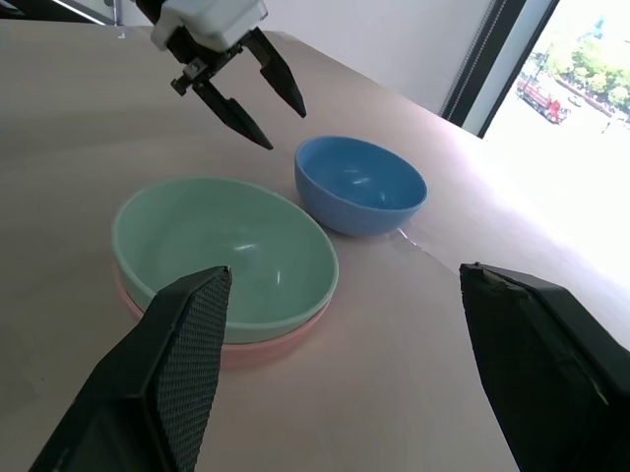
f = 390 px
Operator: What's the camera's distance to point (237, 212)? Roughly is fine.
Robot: 29 cm.
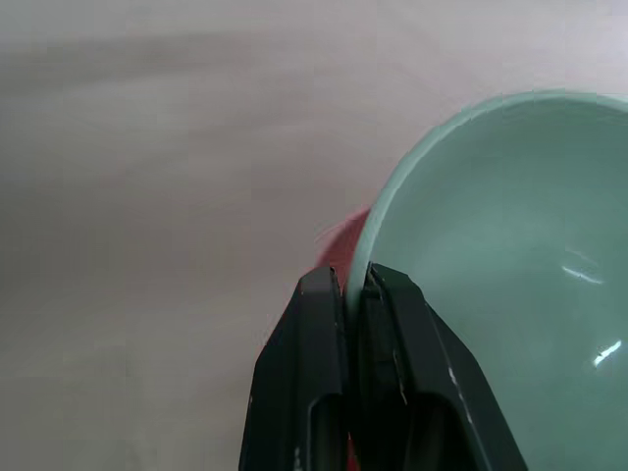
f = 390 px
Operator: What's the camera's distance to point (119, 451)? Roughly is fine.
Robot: 14 cm.
